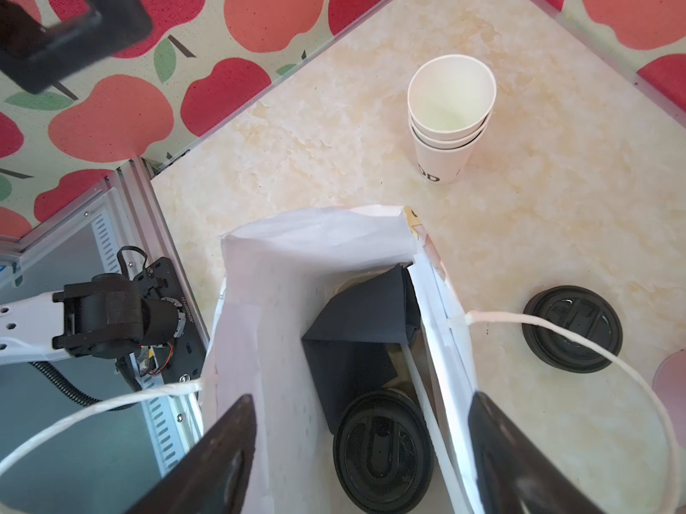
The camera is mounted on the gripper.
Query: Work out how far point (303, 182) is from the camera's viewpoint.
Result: 18.6 in
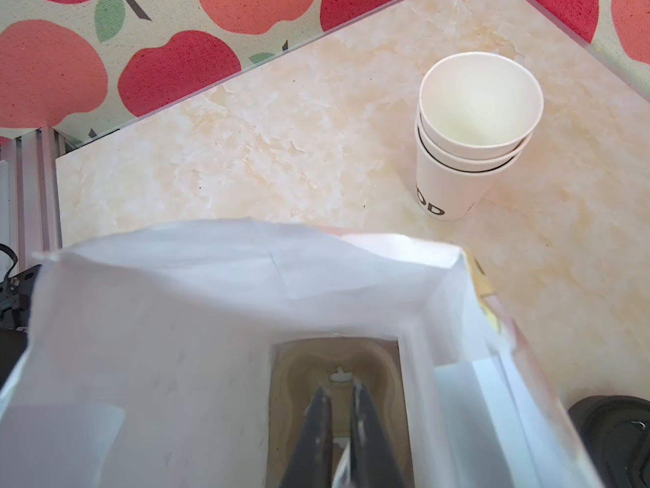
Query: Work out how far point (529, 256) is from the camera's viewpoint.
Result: 13.0 in
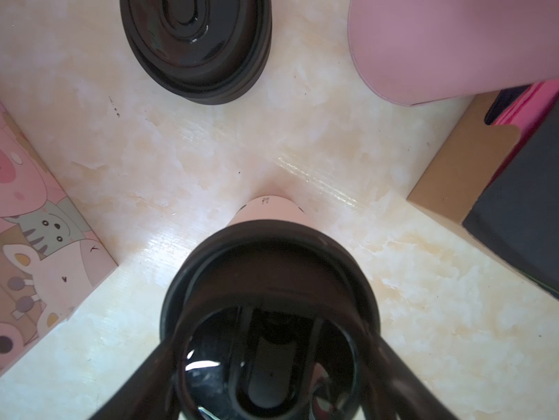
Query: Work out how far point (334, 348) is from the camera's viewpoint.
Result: 3.1 in
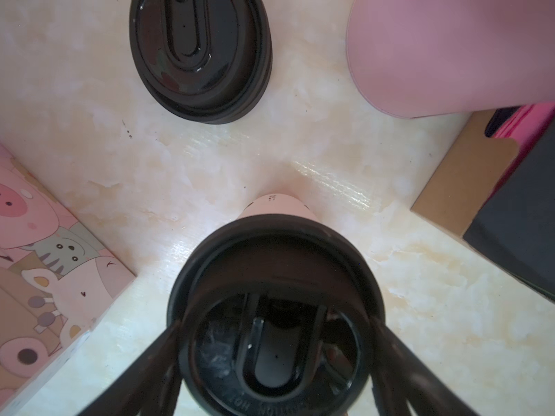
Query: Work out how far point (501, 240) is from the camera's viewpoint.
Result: 6.3 in
